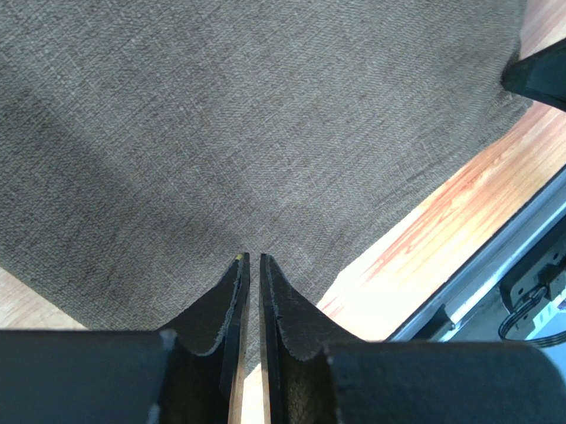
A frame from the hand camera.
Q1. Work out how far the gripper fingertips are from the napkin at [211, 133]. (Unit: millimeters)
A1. Around 52 mm.

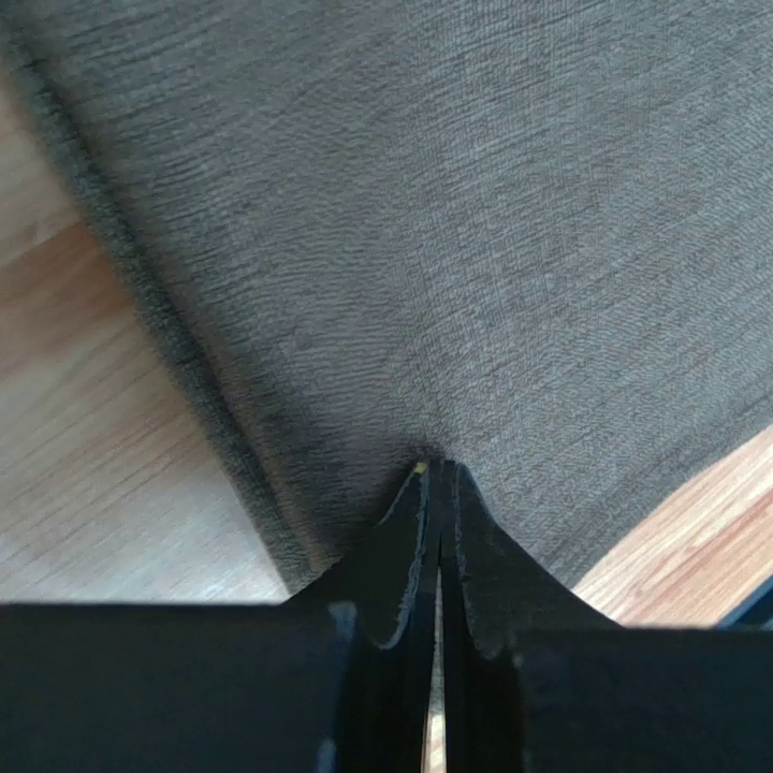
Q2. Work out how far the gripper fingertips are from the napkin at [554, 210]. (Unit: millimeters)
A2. Around 61 mm.

